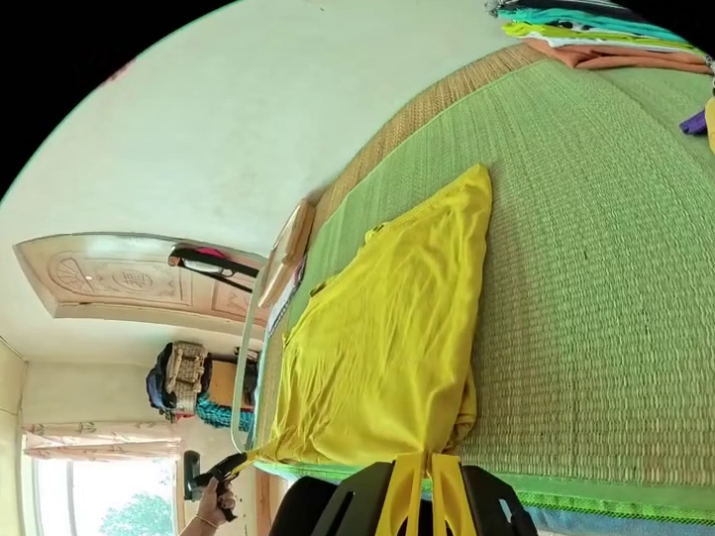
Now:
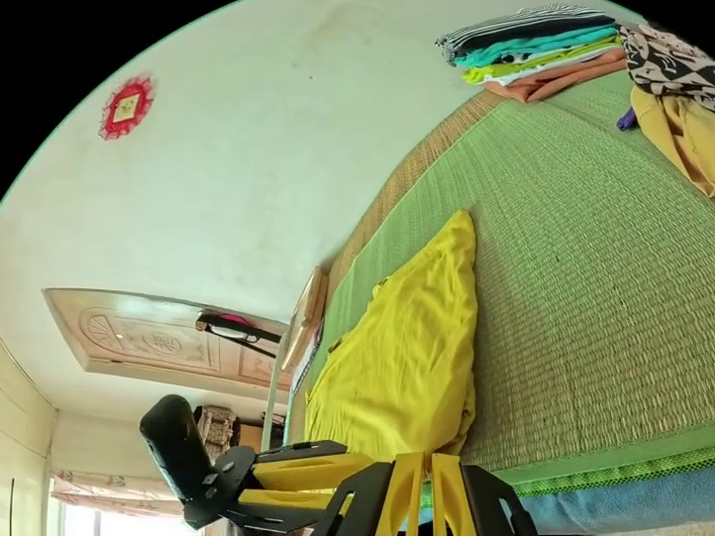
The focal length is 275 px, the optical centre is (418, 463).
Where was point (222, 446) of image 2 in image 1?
[192, 384]
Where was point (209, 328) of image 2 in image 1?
[182, 263]
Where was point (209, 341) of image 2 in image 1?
[181, 275]
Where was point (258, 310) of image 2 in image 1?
[236, 242]
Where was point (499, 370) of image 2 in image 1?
[501, 365]
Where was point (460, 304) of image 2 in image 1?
[464, 281]
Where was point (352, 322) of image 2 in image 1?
[338, 265]
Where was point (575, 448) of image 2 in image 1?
[567, 472]
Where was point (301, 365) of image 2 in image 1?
[279, 303]
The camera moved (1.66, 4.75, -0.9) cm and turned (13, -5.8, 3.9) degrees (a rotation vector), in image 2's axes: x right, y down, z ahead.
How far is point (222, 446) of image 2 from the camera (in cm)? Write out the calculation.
Match in image 1: (192, 384)
Lens distortion: too large to triangulate
Estimated depth ≈ 201.1 cm
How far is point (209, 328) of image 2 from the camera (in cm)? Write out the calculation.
Match in image 1: (182, 263)
Lens distortion: too large to triangulate
Estimated depth ≈ 114.2 cm
